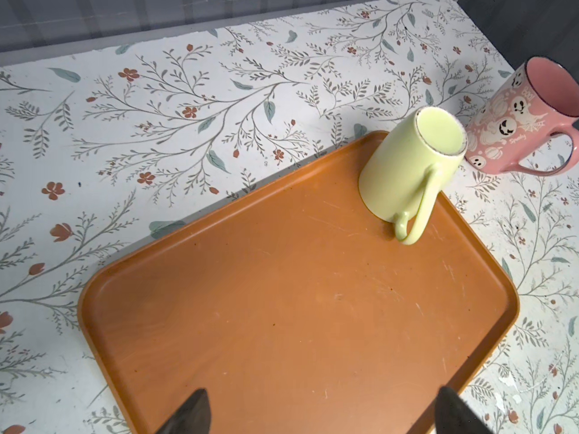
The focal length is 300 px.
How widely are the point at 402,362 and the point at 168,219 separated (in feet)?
0.857

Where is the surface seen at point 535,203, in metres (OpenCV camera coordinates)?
(0.357, -0.018, 0.400)

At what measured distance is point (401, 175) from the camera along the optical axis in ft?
0.931

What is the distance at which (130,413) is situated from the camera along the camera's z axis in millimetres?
226

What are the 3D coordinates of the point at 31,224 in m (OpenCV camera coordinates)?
(-0.216, 0.007, 0.279)

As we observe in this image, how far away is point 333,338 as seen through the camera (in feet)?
0.903

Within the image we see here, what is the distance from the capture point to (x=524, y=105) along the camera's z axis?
0.318 meters

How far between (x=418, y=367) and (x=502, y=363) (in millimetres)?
107

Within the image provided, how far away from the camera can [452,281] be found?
321 mm

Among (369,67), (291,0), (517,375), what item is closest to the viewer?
(517,375)

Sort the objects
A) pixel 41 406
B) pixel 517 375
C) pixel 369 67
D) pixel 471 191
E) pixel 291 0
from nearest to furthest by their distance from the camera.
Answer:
pixel 41 406
pixel 517 375
pixel 471 191
pixel 369 67
pixel 291 0

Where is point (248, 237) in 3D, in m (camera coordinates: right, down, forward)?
(-0.039, 0.020, 0.303)

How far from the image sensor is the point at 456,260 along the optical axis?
0.334 meters

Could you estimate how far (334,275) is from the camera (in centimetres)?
30.1

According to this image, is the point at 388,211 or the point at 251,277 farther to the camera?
the point at 388,211

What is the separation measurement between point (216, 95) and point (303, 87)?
113 millimetres

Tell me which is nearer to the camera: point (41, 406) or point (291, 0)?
point (41, 406)

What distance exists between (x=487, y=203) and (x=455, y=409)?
389 millimetres

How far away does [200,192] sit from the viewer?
0.318 metres

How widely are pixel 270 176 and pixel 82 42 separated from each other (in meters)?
0.247

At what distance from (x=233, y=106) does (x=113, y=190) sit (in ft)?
0.511

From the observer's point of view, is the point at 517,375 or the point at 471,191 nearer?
the point at 517,375

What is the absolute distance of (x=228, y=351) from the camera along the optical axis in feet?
0.847
